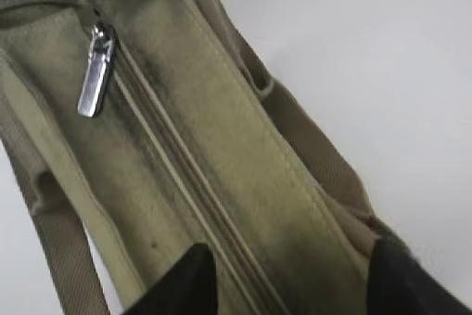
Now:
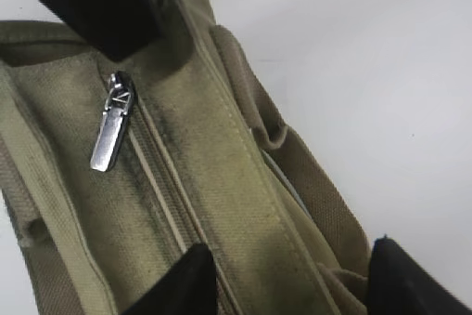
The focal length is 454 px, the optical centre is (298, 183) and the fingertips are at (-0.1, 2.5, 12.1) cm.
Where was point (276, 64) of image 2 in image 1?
[269, 41]
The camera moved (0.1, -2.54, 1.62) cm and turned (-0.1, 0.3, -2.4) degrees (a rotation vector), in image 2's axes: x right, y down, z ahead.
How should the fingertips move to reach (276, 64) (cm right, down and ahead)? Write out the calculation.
Match in image 1: (269, 41)
Lens distortion: small
Without the rotation = (269, 41) rotated by (0.1, -0.3, 2.4) degrees = (273, 39)
Disparity in y = 39 - 64 = -25 px
Pixels from centre = 39 - 183 = -144 px
Depth = (focal length * move down - pixels from centre * move ahead) / disparity = (454 * (-2.54) - (-144) * 1.62) / (-25) = (-1153.16 - (-233.28)) / (-25) = -919.88 / (-25) = 36.8 cm
Right of the camera = (x - centre x) * depth / focal length = (276 - 298) * 36.8 / 454 = -1.8 cm
Down from the camera = (y - centre y) * depth / focal length = (64 - 183) * 36.8 / 454 = -9.6 cm
Offset = (right, down, depth) - fingertips = (-1.8, -9.6, 36.8) - (-0.1, 2.5, 12.1) = (-1.7, -12.1, 24.7) cm
Would closing now pinch that exact spot? no
